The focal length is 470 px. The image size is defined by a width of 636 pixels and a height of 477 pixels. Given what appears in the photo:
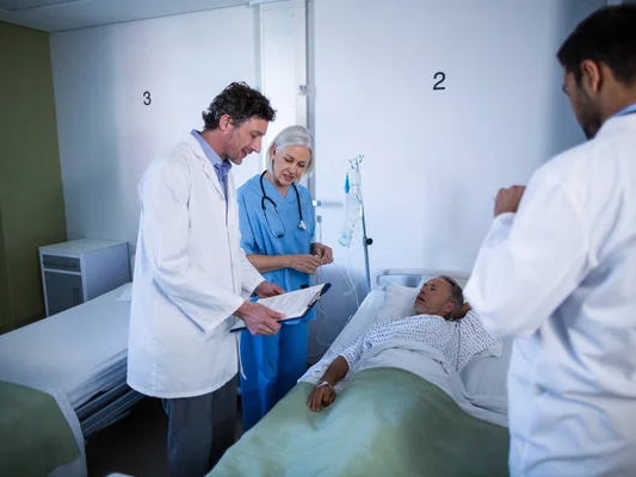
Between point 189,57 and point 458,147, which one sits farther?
point 189,57

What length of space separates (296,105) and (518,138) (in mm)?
1228

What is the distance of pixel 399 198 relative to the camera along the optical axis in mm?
2651

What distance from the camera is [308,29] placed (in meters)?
2.68

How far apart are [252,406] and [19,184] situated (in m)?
2.44

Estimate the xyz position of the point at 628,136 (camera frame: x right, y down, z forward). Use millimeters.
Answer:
(490, -161, 728)

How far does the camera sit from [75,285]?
3.26 meters

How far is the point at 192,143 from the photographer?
5.03 ft

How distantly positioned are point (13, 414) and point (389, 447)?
1334mm

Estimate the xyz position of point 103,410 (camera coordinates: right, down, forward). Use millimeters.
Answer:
(-943, 758, 2089)

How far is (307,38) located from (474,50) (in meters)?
0.93

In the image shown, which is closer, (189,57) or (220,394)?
(220,394)

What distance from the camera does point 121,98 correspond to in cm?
330

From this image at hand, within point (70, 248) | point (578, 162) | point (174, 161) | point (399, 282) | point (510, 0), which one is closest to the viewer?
point (578, 162)

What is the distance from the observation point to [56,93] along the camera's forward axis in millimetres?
3526

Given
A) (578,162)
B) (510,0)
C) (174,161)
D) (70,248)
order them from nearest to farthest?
1. (578,162)
2. (174,161)
3. (510,0)
4. (70,248)

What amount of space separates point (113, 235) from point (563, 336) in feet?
10.9

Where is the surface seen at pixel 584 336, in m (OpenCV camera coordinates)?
(0.45, 0.17, 0.79)

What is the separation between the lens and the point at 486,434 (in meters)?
1.35

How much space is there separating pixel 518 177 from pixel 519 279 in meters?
1.86

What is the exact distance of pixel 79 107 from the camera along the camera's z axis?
3.45m

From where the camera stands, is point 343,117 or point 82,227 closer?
point 343,117

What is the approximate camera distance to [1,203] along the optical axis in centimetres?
326
